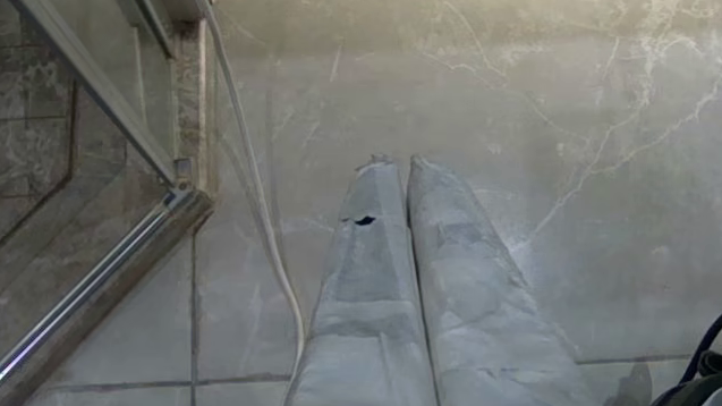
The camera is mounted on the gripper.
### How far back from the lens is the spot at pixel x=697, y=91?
759 millimetres

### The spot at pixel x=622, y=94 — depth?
756 millimetres

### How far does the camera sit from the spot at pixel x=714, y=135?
746 millimetres

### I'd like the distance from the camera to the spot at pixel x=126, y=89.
540 millimetres

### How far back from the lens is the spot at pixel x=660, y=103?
754 millimetres

